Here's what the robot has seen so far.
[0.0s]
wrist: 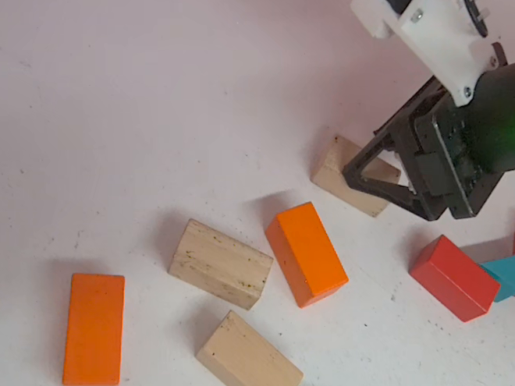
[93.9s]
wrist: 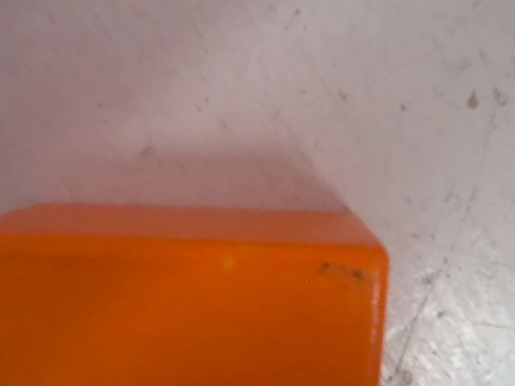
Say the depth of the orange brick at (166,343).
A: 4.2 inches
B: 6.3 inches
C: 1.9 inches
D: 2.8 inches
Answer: D
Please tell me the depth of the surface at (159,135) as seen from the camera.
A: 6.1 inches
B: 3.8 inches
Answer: B
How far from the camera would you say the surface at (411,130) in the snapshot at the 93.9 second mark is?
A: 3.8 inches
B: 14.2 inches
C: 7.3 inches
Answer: A
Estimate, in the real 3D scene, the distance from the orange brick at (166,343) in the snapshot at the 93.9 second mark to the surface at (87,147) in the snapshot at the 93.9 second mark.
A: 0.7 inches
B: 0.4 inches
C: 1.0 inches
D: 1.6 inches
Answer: D
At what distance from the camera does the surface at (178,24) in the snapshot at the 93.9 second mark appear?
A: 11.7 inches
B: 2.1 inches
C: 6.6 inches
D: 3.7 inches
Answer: D
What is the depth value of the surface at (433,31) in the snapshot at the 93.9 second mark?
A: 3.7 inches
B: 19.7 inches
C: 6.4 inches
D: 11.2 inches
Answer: A
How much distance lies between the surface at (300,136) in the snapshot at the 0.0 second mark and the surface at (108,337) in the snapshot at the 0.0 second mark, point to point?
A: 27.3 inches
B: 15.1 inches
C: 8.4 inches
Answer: C
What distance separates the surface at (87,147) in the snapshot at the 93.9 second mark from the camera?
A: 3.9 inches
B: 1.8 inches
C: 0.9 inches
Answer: A
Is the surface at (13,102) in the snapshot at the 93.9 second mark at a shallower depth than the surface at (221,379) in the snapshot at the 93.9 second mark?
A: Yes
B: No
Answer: B
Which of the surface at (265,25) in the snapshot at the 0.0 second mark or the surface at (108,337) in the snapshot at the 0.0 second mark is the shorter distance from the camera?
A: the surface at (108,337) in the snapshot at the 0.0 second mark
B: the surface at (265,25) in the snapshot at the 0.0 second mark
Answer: A
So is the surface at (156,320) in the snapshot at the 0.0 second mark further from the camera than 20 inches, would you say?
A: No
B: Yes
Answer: A
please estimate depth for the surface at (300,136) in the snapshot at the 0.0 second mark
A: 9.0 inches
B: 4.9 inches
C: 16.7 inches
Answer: C
